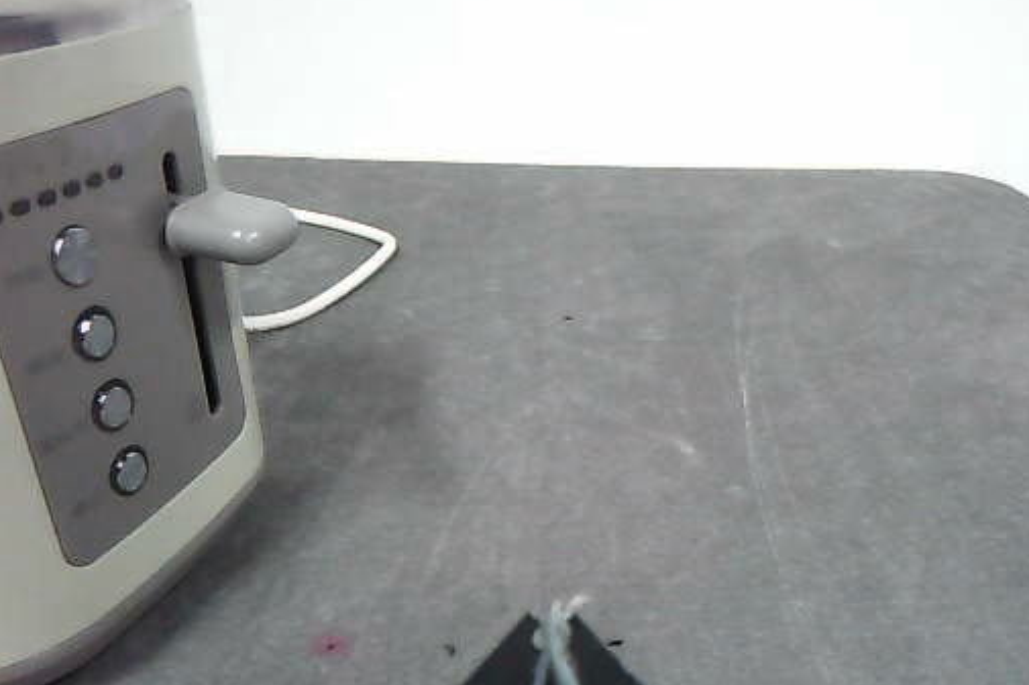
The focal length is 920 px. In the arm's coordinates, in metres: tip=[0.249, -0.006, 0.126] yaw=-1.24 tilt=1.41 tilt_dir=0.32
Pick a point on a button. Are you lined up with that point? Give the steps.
Button: pixel (76, 257)
Going straight down, the gripper lands: below the image
Gap right in the image: about -0.118 m
Gap up in the image: about 0.113 m
Image right, in the arm's axes = (cos(yaw), sin(yaw)) = (cos(-1.24), sin(-1.24)) = (0.325, -0.946)
Image up, in the arm's axes = (-sin(yaw), cos(yaw)) = (0.946, 0.325)
Move = gap right * image right + gap up * image up = -0.118 * (0.325, -0.946) + 0.113 * (0.946, 0.325) = (0.069, 0.148) m
Goal = tip + move = (0.249, -0.006) + (0.069, 0.148) = (0.318, 0.142) m
Length of the move = sqrt(0.069^2 + 0.148^2) = 0.163 m
Lined up (within 0.02 m)? 0.163 >= 0.02, so no
